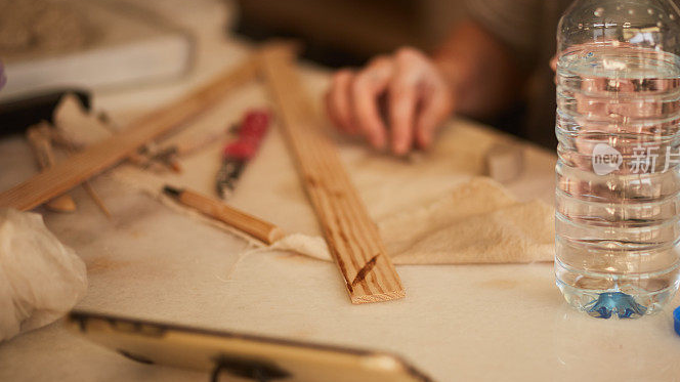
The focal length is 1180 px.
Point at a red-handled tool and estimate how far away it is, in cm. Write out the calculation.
Location: (241, 151)
Endpoints: (218, 195), (262, 110)
Size in pixels = √((262 − 218)² + (195 − 110)²) = 96 px
Actual size ≈ 6.5 cm
Depth = focal length × actual size ÷ size in pixels = 1180 × 6.5 ÷ 96 = 79.9 cm
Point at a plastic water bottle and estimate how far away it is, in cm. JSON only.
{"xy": [620, 139], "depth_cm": 62.8}
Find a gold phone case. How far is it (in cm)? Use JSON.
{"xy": [256, 357], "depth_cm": 53.0}
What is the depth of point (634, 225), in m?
0.637
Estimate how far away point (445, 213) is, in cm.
70.9
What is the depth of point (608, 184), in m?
0.636
